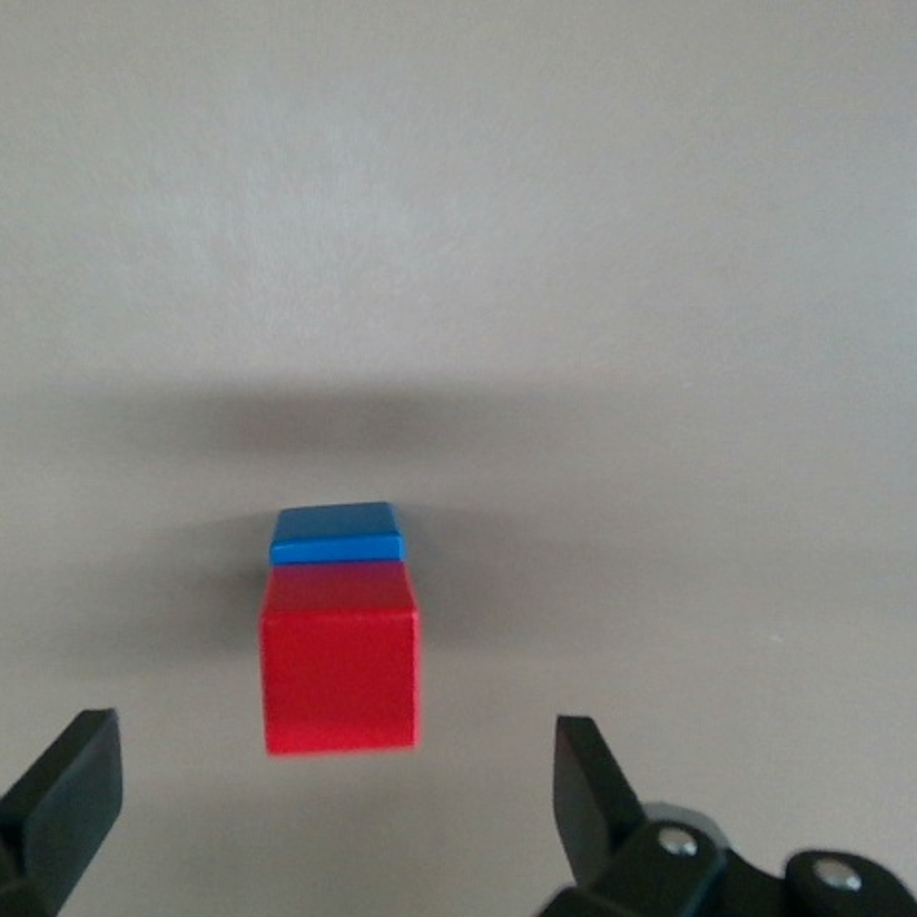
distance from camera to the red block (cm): 22.9
